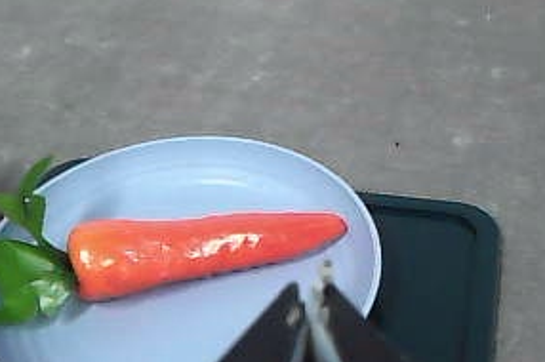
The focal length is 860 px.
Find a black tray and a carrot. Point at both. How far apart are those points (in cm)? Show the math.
Black tray: pixel (435, 309), depth ≈ 42.9 cm
Carrot: pixel (117, 256), depth ≈ 41.1 cm
Gap across the image ≈ 15.8 cm
Depth gap = 42.9 - 41.1 = 1.8 cm
Distance = √(gap across the image² + depth gap²) = √(15.8² + 1.8²) = 15.9 cm
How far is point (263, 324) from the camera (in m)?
0.112
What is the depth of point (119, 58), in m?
0.644
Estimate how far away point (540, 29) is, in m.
0.652
